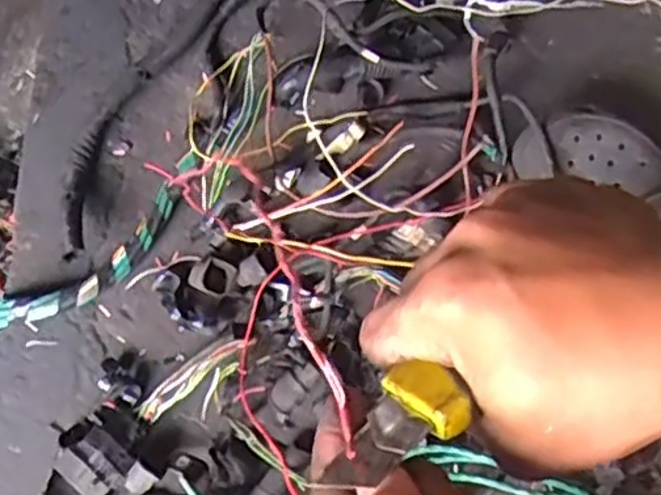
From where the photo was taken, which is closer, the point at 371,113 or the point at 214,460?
the point at 214,460

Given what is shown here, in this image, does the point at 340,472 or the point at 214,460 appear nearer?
the point at 340,472

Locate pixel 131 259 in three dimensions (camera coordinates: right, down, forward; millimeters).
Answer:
(-200, 12, 809)

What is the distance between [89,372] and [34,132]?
264 mm

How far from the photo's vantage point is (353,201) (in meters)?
0.787

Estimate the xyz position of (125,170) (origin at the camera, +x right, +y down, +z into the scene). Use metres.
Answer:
(-0.216, -0.081, 0.843)

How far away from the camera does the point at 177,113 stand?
86.2 cm

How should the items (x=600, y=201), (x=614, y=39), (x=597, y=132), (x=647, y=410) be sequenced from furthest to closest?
(x=614, y=39) > (x=597, y=132) > (x=600, y=201) > (x=647, y=410)

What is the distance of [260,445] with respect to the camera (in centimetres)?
76.7

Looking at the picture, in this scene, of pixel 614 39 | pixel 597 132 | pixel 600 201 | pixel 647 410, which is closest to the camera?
pixel 647 410

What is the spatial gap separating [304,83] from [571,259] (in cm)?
60.4

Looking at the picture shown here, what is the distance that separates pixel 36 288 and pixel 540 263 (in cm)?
68.8

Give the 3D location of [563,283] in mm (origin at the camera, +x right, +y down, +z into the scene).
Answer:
(66, 10, 224)

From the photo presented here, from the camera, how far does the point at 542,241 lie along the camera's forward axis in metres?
0.236

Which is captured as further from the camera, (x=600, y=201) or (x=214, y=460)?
(x=214, y=460)

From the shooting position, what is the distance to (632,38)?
0.832 metres

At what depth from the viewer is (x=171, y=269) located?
0.813m

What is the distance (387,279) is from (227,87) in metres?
0.274

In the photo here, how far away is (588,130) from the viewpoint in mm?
742

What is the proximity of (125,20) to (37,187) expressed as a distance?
0.209 m

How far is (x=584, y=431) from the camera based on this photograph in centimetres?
22.7

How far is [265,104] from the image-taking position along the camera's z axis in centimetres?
81.3

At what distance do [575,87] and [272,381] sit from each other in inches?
17.78
